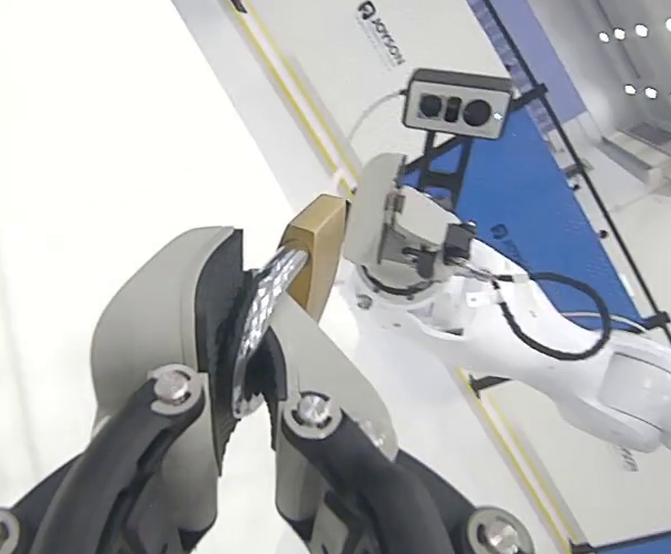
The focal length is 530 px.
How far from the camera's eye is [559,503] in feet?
13.399

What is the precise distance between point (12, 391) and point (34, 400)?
0.048 feet

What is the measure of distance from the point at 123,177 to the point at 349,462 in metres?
0.424

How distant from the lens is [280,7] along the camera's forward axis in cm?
307.5

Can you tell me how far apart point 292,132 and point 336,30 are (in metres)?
0.630

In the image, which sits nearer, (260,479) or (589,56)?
(260,479)

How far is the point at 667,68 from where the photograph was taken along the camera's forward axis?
645.5 cm

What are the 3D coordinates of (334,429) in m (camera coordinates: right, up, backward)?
(0.000, -0.026, -0.090)

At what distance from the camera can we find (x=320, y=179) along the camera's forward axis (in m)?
3.168

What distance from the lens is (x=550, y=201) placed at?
10.165 feet

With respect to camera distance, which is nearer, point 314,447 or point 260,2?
point 314,447

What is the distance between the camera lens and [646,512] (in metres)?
3.977

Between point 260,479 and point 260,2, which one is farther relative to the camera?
point 260,2

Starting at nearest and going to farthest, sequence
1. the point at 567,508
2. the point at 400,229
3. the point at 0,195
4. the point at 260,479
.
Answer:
the point at 400,229, the point at 0,195, the point at 260,479, the point at 567,508

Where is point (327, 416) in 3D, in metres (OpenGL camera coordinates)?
(-0.001, -0.024, -0.093)

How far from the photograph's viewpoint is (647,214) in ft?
20.210

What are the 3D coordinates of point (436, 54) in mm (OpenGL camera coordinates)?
(549, 1217, -2972)

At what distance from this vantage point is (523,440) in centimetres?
397.3

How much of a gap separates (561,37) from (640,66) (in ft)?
3.321

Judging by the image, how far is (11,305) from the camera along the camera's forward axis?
0.299 meters

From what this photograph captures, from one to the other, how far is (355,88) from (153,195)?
2.883 m

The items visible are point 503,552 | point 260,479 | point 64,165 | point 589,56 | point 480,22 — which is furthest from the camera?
point 589,56

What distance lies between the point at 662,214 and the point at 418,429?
4.836 m
